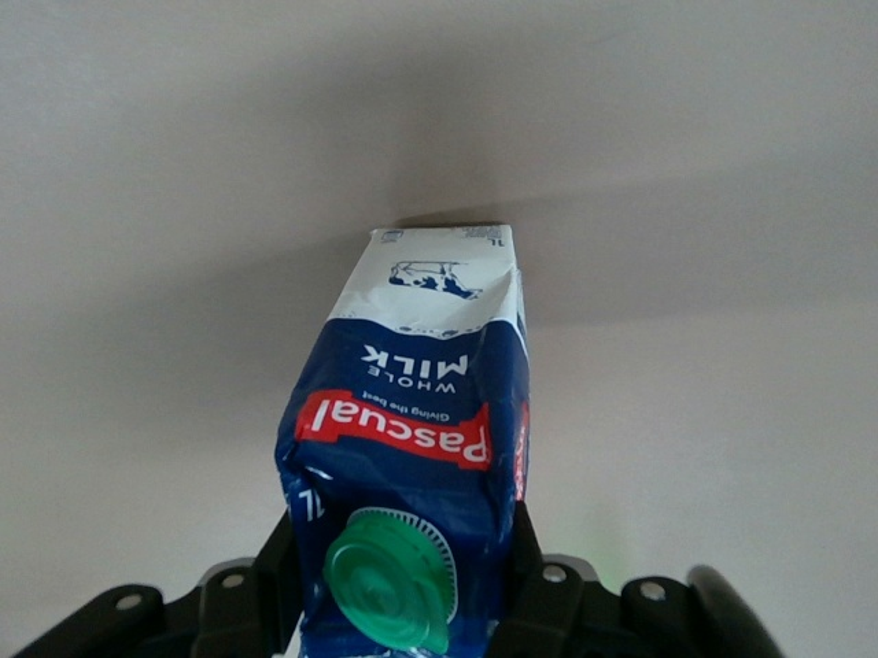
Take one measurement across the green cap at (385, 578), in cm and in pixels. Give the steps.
True size ≈ 3.1 cm
Opposite edges: (324, 569), (455, 590)
Size in the image = √((455 − 324)² + (590 − 569)²) = 133 px
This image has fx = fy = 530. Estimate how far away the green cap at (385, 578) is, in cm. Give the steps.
Depth = focal length × true size / size in the image = 530 × 3.1 / 133 = 12.4 cm
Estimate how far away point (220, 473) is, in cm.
43.2
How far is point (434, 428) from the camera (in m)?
0.14
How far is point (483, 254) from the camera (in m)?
0.25
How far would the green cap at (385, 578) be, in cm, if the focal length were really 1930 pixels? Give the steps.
Depth = focal length × true size / size in the image = 1930 × 3.1 / 133 = 45.0 cm
